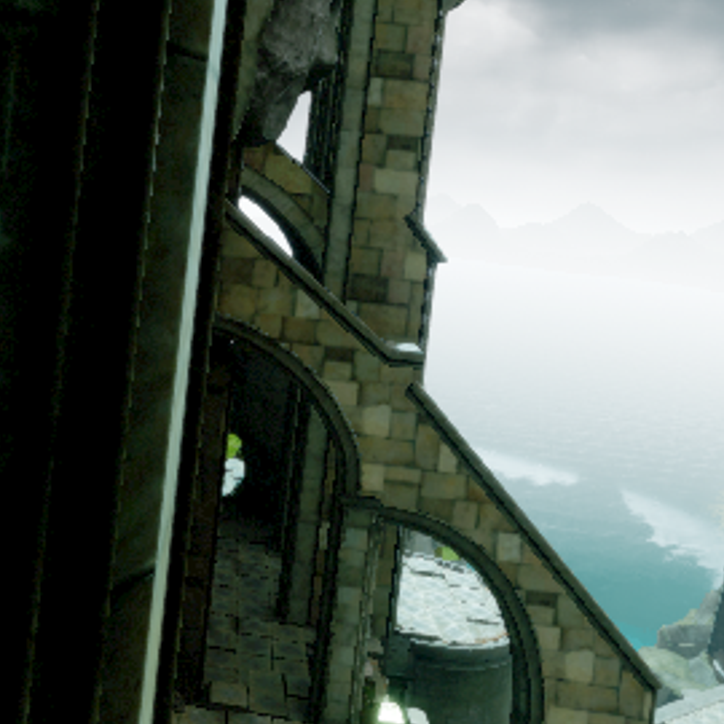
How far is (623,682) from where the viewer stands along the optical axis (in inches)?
741

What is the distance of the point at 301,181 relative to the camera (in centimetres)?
2041

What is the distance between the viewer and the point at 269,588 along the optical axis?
2389 centimetres

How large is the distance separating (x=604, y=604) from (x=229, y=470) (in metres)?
62.0

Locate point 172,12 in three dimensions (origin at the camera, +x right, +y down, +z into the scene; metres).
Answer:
(-0.26, -0.49, 1.13)

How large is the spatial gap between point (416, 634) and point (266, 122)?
581 inches

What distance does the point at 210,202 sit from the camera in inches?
122

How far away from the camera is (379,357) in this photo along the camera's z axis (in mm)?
16966

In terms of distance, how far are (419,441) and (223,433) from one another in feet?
12.3

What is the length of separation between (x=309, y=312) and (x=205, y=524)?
186 inches

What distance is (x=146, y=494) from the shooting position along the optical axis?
1291 millimetres

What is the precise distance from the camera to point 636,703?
18920mm

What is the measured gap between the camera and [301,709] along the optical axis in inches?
736

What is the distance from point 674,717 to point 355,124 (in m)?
29.1

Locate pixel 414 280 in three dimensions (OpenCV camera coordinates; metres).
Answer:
(1.09, -2.06, 21.17)

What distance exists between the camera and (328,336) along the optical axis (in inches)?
664

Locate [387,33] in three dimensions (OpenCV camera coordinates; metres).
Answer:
(0.58, -7.81, 20.00)
